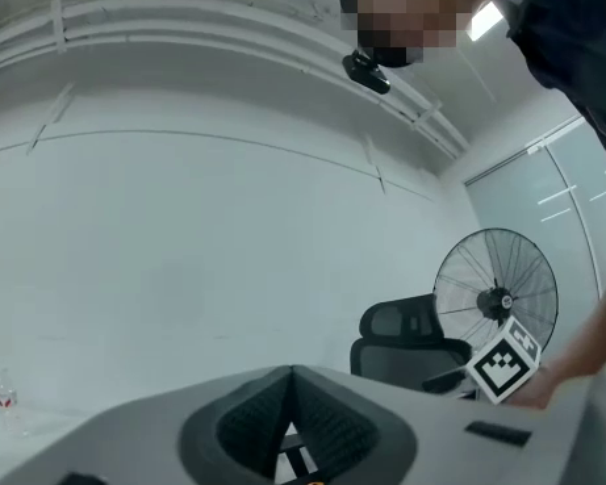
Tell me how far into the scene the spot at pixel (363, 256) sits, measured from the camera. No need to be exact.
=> 121 cm.
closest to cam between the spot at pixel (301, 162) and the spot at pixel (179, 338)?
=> The spot at pixel (179, 338).
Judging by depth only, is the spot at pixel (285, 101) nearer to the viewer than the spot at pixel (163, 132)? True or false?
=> False.
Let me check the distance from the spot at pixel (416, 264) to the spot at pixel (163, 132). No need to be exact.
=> 192 cm.
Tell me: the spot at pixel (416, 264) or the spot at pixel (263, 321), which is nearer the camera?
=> The spot at pixel (263, 321).
